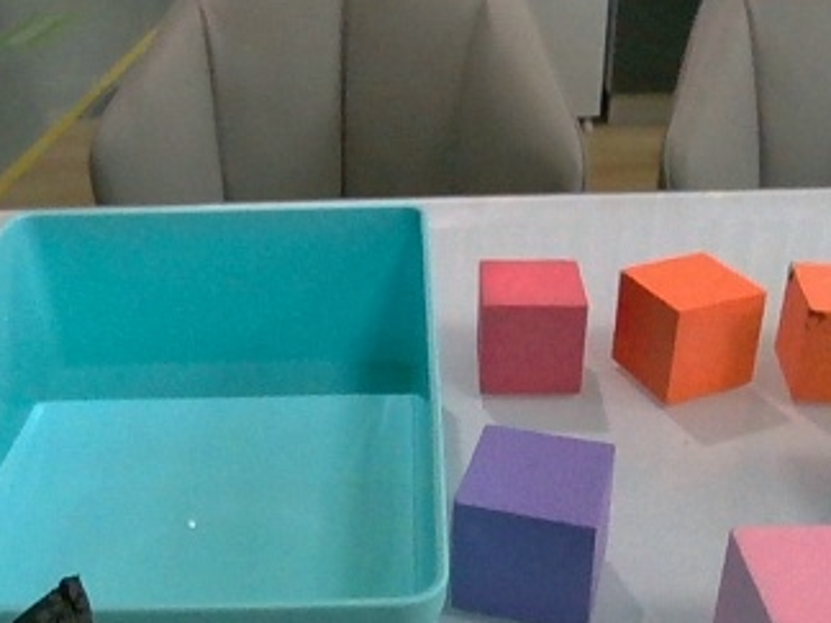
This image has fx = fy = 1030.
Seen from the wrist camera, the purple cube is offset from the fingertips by 0.05 m right.
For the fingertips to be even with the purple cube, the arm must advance 0.24 m.
